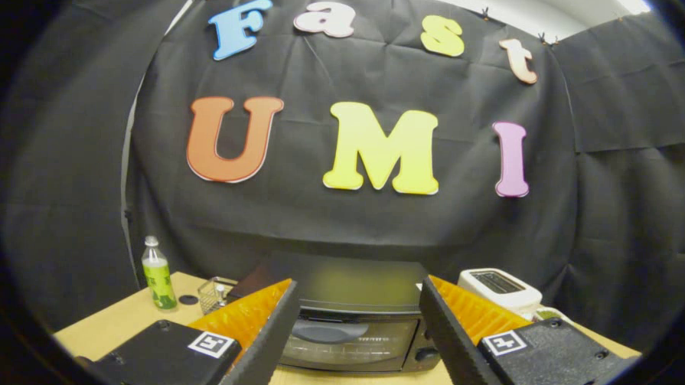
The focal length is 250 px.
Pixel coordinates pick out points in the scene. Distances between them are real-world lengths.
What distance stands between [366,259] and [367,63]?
2.463 ft

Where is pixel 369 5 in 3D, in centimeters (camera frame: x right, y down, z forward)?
(9.8, -95.4, 80.6)

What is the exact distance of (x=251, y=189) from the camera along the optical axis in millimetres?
697

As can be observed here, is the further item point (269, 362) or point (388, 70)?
point (388, 70)

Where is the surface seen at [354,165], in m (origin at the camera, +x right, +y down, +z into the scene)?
(0.036, -0.091, 0.739)

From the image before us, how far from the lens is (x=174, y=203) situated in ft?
2.175

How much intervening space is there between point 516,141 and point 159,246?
1330mm

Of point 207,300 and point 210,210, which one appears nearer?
point 207,300

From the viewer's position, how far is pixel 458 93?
802 millimetres

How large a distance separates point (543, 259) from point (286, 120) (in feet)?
3.677

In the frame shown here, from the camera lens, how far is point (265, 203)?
0.695 meters

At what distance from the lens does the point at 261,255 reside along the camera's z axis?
673 mm

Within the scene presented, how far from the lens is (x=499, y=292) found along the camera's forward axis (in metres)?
0.357

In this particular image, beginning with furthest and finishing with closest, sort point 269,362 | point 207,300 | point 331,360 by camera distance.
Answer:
point 207,300
point 331,360
point 269,362

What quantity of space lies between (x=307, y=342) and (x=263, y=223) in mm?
454

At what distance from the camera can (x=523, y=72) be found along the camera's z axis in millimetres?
797

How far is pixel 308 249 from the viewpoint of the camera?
679mm
